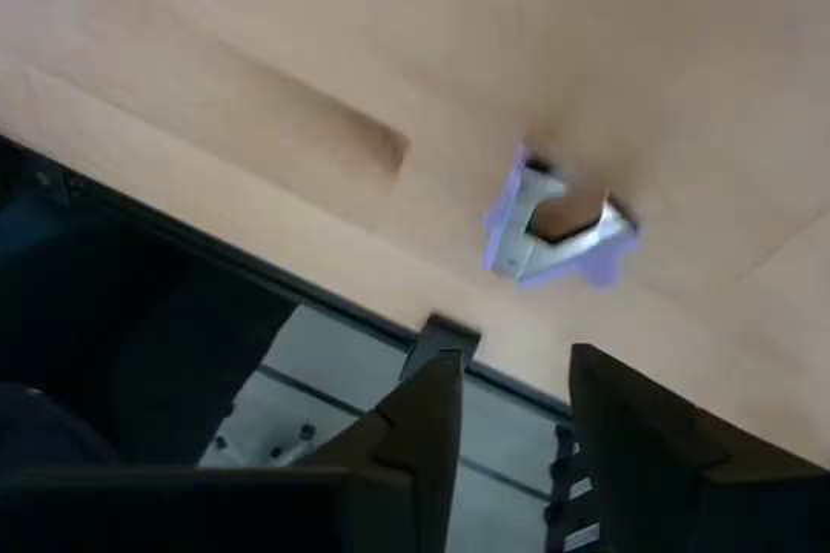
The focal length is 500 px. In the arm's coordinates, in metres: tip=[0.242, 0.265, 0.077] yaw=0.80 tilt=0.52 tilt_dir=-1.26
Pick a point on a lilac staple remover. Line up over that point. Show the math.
Lilac staple remover: pixel (564, 252)
Going straight down, the gripper lands at: (561, 169)
Offset right in the picture ≈ 0.006 m
Offset up in the picture ≈ -0.023 m
Picture right, in the arm's axes = (cos(yaw), sin(yaw)) = (cos(0.80), sin(0.80)) = (0.697, 0.717)
Picture up, in the arm's axes = (-sin(yaw), cos(yaw)) = (-0.717, 0.697)
Move = offset right × picture right + offset up × picture up = 0.006 × (0.697, 0.717) + (-0.023) × (-0.717, 0.697) = (0.021, -0.012) m
Target = tip + move = (0.242, 0.265) + (0.021, -0.012) = (0.263, 0.253) m
Distance to move = √(0.021² + (-0.012)²) = 0.024 m
Lined up already (within 0.02 m)? 0.024 ≥ 0.02, so no
